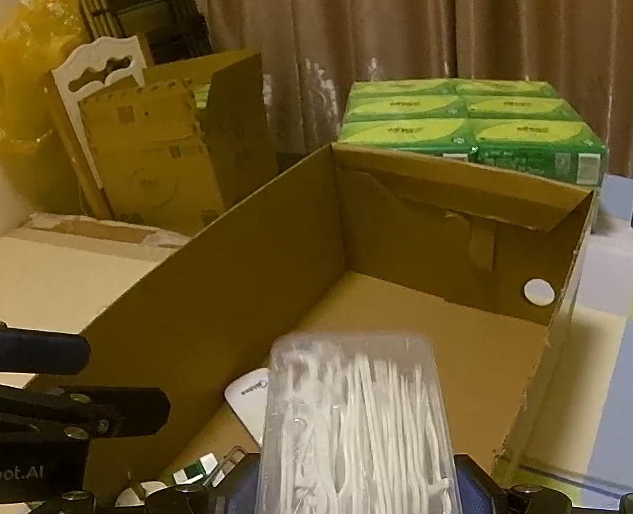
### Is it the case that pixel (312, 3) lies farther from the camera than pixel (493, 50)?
Yes

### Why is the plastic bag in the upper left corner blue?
It's actually yellow.

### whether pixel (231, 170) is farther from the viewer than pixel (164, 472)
Yes

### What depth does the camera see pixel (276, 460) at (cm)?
12.4

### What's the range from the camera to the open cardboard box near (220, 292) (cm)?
34.4

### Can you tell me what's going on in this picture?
A robot gripper holds a clear plastic container of thin white sticks over an open cardboard box with a few small items inside, with green packages, another box and a curtain in the background.

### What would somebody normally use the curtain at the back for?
It is normally used to cover a window for privacy or to block out light.

